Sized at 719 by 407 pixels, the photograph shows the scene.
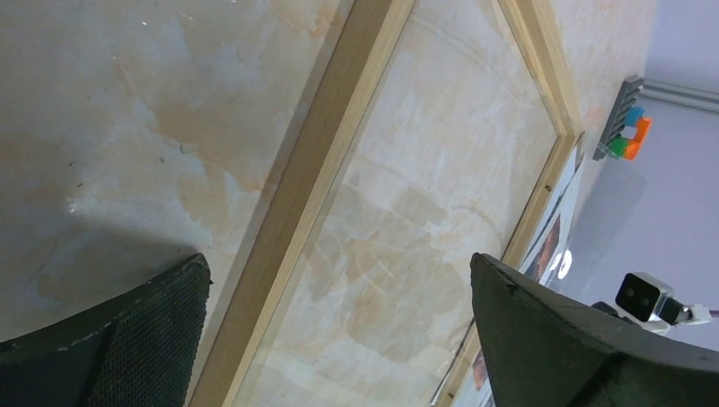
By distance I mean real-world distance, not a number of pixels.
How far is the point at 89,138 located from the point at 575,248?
3.279 ft

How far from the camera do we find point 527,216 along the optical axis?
503mm

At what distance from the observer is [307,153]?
166 millimetres

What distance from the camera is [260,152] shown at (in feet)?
0.497

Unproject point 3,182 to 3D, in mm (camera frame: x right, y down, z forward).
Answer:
(-78, -5, 93)

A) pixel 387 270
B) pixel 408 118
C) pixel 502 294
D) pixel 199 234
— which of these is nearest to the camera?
pixel 502 294

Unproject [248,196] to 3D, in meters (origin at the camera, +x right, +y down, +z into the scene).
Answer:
(-0.039, -0.002, 0.155)

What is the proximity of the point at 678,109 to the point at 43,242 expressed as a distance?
3.612ft

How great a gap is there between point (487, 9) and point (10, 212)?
0.771 feet

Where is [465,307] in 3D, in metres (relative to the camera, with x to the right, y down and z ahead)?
(0.108, 0.107, 0.463)

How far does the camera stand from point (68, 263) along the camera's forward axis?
0.366ft

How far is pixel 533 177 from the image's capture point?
1.547 ft

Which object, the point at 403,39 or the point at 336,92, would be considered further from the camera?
the point at 403,39

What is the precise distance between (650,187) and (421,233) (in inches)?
32.53

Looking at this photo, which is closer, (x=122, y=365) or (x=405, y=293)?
(x=122, y=365)

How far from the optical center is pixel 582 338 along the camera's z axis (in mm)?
82

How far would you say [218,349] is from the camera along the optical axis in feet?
0.562

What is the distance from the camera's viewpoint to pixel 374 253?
0.249m

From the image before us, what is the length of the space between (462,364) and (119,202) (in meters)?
0.468

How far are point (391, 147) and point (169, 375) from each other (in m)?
0.145

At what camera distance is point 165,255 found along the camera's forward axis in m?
0.135

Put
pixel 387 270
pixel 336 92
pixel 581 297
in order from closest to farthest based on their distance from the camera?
pixel 336 92
pixel 387 270
pixel 581 297

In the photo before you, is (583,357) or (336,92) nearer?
(583,357)
